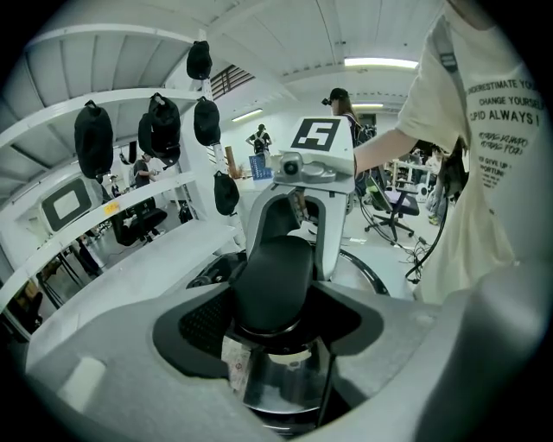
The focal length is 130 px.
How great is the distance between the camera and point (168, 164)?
1.455ft

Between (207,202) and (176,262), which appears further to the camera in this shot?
(207,202)

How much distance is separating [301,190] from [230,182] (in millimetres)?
629

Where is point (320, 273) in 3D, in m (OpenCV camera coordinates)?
(0.040, 0.045, 0.101)

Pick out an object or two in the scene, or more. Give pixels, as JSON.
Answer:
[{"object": "paper tag", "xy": [235, 362]}]

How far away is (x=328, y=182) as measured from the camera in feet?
0.453

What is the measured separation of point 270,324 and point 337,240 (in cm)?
8.8

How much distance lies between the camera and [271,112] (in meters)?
3.596

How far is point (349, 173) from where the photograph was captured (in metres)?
0.130

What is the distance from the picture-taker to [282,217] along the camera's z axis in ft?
0.600

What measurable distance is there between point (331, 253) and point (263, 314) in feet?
0.243

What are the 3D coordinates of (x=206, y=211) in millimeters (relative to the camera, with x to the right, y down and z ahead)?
(-599, -68, 1105)

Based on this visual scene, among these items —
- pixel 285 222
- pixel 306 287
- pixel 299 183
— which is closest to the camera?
pixel 306 287

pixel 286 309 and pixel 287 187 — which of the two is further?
pixel 287 187

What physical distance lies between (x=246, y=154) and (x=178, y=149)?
4.530 m

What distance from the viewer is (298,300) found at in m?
0.090

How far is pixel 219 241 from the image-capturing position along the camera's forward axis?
0.768 meters

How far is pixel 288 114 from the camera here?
3506 millimetres
